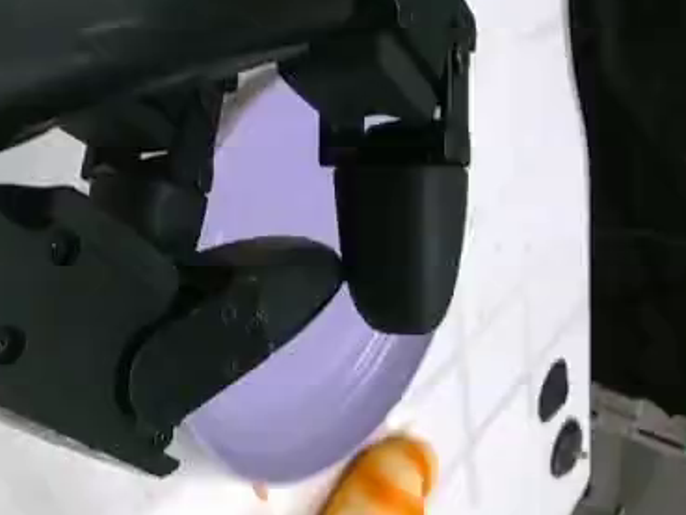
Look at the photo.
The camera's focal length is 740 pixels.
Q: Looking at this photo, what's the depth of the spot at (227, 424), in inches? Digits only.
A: 12.9
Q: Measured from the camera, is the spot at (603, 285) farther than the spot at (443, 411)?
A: Yes
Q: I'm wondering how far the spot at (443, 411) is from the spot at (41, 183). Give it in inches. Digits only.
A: 12.8
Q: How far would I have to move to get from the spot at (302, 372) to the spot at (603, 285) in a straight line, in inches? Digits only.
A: 27.7
